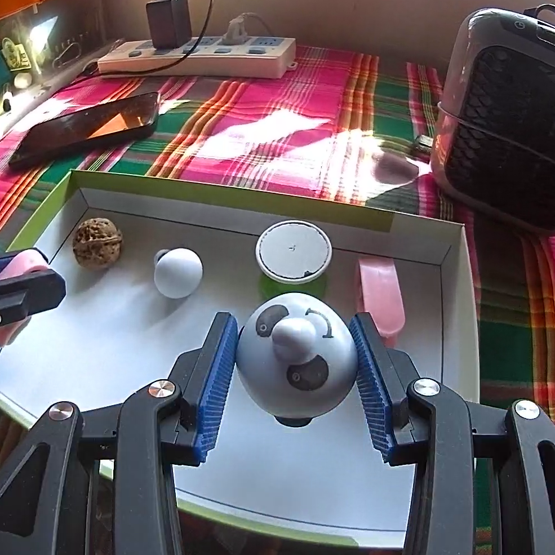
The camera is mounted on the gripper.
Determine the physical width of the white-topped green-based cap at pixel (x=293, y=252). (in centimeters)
3.4 centimeters
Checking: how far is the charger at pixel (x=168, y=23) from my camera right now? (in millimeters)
335 millimeters
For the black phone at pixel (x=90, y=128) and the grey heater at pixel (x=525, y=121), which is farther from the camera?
the black phone
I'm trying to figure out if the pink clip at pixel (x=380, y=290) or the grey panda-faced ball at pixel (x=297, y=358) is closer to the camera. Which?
the grey panda-faced ball
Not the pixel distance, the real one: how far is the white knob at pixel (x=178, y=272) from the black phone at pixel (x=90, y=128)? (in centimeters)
20.7 centimeters
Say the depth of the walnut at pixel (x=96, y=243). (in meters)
0.169 meters
